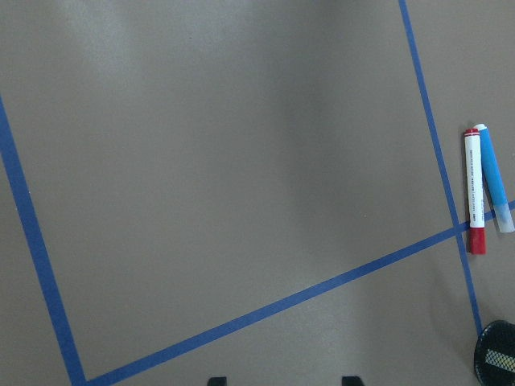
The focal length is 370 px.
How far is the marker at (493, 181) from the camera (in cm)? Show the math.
True size ≈ 13.2 cm
Edges: (478, 125), (508, 232)
Size in the image = √((508 − 478)² + (232 − 125)²) = 111 px
Distance = focal length × true size / size in the image = 370 × 13.2 / 111 = 44.0 cm
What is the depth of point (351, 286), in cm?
36.6
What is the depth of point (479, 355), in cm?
42.1
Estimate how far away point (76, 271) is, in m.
0.27
